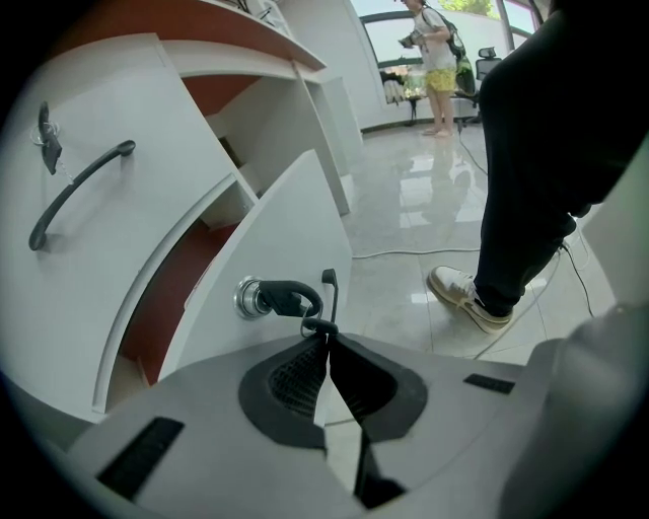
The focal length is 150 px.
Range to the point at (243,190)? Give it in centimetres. 19.4 cm
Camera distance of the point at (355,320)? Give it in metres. 0.456 m
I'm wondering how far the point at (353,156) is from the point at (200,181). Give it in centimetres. 154.5 cm
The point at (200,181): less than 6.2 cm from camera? no
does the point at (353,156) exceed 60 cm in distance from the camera yes
